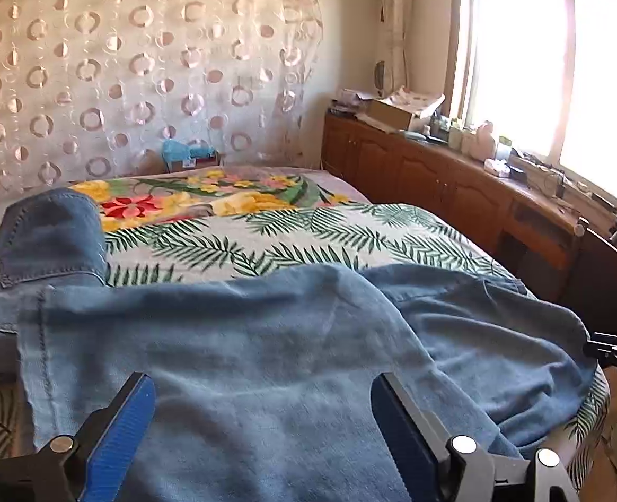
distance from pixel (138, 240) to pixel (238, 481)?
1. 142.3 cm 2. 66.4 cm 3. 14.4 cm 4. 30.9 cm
4. 30.9 cm
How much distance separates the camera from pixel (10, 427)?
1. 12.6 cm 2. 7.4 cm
1. 12.6 cm
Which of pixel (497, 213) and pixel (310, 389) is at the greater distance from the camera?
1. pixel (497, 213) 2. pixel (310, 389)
1. pixel (497, 213)
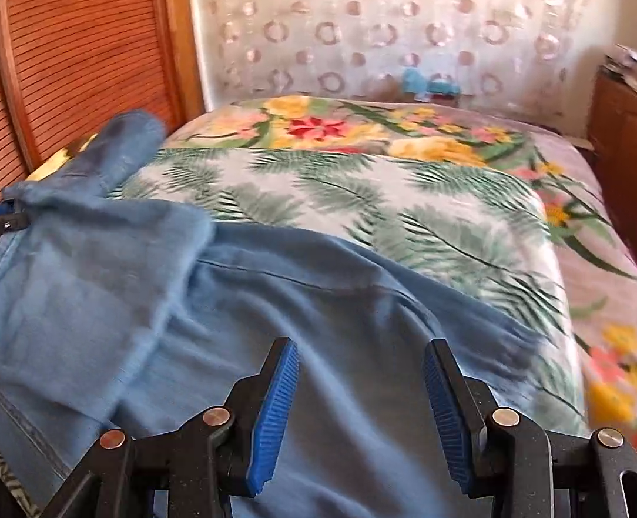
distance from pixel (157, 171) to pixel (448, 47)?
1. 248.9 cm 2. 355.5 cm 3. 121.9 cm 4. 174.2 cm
4. 174.2 cm
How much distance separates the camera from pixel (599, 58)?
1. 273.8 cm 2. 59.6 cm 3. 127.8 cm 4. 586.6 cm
3. 127.8 cm
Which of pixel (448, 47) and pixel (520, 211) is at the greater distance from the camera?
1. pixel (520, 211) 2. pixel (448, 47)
2. pixel (448, 47)
